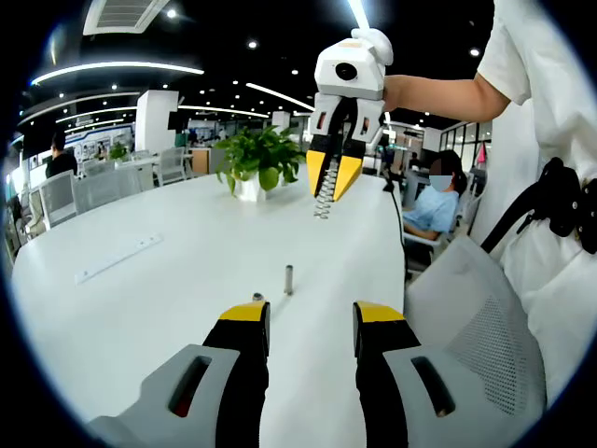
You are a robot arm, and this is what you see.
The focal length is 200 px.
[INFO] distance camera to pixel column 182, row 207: 63 centimeters
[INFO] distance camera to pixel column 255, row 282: 34 centimeters
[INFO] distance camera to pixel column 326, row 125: 20 centimeters
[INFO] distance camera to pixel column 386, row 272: 40 centimeters
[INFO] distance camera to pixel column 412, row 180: 252 centimeters
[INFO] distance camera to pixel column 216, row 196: 78 centimeters
